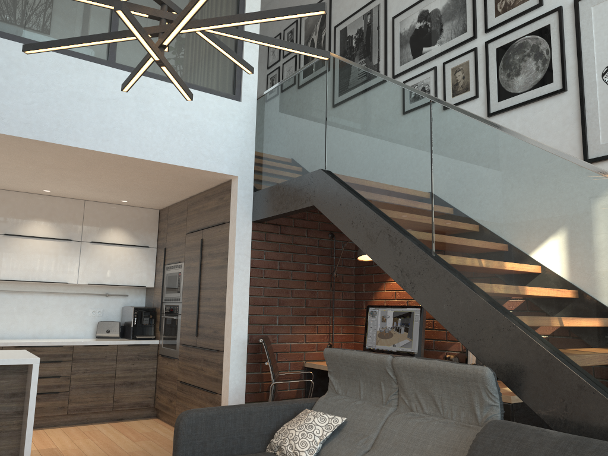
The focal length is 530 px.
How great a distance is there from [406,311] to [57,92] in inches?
129

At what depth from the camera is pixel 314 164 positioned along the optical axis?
4091mm

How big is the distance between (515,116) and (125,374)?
4638 millimetres

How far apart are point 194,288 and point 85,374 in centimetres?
152

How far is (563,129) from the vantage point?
3.66m

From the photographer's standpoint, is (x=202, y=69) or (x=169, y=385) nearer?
(x=202, y=69)

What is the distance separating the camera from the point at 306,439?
9.55 feet

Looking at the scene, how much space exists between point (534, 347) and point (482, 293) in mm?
396

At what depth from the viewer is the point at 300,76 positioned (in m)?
4.42

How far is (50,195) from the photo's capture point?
5764mm

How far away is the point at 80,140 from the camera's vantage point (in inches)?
157

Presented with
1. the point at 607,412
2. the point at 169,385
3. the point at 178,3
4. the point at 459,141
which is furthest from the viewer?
the point at 169,385

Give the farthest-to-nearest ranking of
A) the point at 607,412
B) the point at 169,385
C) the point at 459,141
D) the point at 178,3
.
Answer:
the point at 169,385
the point at 178,3
the point at 459,141
the point at 607,412

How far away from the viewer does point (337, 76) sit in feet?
13.0

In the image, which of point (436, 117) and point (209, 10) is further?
point (209, 10)

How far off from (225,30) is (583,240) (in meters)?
1.73

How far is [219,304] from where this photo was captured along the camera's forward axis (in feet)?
15.6

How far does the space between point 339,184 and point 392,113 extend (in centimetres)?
62

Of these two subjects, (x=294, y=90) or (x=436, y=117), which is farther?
(x=294, y=90)

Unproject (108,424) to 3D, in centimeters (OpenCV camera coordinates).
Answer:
(-203, 205, 548)

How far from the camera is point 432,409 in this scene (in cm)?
268

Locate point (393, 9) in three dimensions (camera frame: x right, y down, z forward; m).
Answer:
(0.90, -2.19, 5.29)

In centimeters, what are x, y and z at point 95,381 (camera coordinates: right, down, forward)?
(-220, 162, 555)
